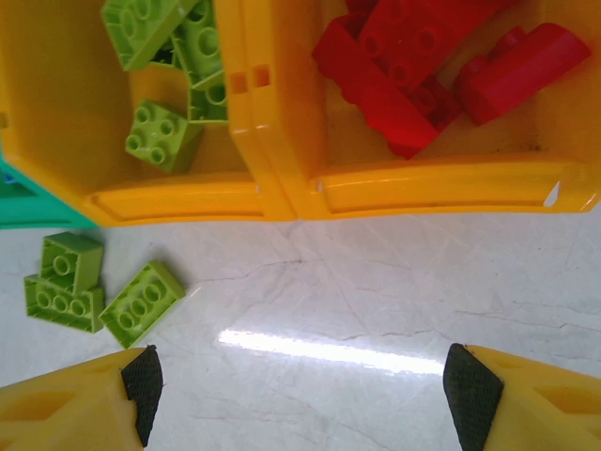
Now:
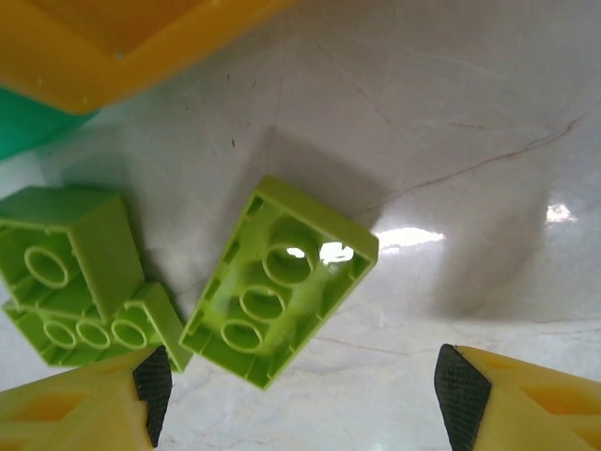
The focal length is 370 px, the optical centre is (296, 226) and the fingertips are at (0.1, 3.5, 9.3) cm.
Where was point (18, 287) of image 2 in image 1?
[44, 269]
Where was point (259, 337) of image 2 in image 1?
[132, 324]
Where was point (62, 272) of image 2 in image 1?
[66, 269]
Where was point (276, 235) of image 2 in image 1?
[151, 282]
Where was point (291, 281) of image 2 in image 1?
[151, 300]
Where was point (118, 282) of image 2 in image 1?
[86, 281]
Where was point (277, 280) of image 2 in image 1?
[147, 299]
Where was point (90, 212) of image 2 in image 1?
[89, 250]
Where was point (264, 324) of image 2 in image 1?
[136, 318]
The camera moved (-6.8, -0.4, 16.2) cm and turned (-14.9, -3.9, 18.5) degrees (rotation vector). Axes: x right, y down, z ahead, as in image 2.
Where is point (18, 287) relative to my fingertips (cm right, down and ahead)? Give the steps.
Match in image 1: (44, 269)
Lens distortion: small
With the camera's turn undone = (44, 269) rotated by (14.9, 3.9, -18.5) degrees = (94, 244)
Parallax in x = 94 - 18 = 76 px
Pixels from centre = 94 - 296 = -202 px
Depth = (focal length * move right - pixels from centre * move ahead) / parallax = (370 * (-6.8) - (-202) * 16.2) / 76 = (-2516 - (-3272.4)) / 76 = 756.4 / 76 = 10.0 cm
Right of the camera = (x - centre x) * depth / focal length = (18 - 296) * 10.0 / 370 = -7.5 cm
Down from the camera = (y - centre y) * depth / focal length = (287 - 226) * 10.0 / 370 = 1.6 cm
Offset = (right, down, depth) - fingertips = (-7.5, 1.6, 10.0) - (0.1, 3.5, 9.3) = (-7.6, -1.9, 0.7) cm
Between the fingers? no
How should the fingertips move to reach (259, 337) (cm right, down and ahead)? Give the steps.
Match in image 1: (132, 324)
Lens distortion: small
With the camera's turn undone = (132, 324) rotated by (14.9, 3.9, -18.5) degrees = (190, 265)
Parallax in y = 265 - 337 = -72 px
Pixels from centre = 265 - 226 = 39 px
Depth = (focal length * move down - pixels from centre * move ahead) / parallax = (370 * (-0.4) - 39 * 16.2) / (-72) = (-148 - 631.8) / (-72) = -779.8 / (-72) = 10.8 cm
Right of the camera = (x - centre x) * depth / focal length = (259 - 296) * 10.8 / 370 = -1.1 cm
Down from the camera = (y - centre y) * depth / focal length = (337 - 226) * 10.8 / 370 = 3.2 cm
Offset = (right, down, depth) - fingertips = (-1.1, 3.2, 10.8) - (0.1, 3.5, 9.3) = (-1.2, -0.3, 1.5) cm
Between the fingers? maybe
